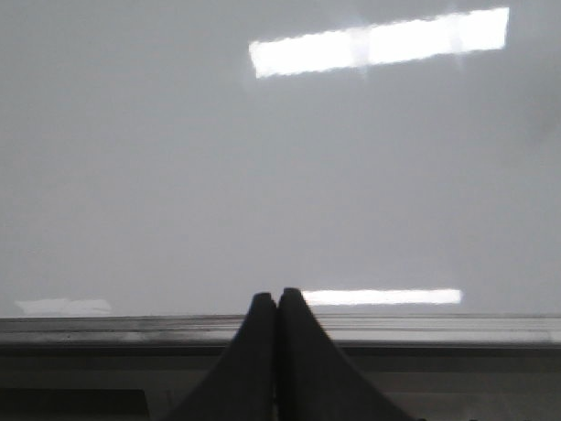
Given the surface at x=49, y=20 and the surface at x=276, y=178, return the one farther from the camera. Return JSON. -> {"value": "surface at x=49, y=20"}
What's the camera depth reading for the board at x=259, y=176? Report lengths in metres. Return JSON. -> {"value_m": 0.335}
the depth at the surface at x=9, y=275? Report lengths in metres. Return JSON. -> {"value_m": 0.359}
Depth of the surface at x=437, y=16 from the viewer? Report lengths in metres. Return JSON. -> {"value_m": 0.325}
Depth of the surface at x=416, y=13 from the viewer? Report lengths in metres. Return JSON. -> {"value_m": 0.328}
Compute the depth of the surface at x=269, y=149 in camera coordinates. Report lengths in metres. Return JSON. -> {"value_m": 0.337}
At what distance from the camera does the surface at x=437, y=82 appear? Report lengths in metres. Return JSON. -> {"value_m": 0.321}
how far apart the board at x=259, y=176 and the surface at x=437, y=82
Report lengths in metres. Return JSON. -> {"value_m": 0.145}
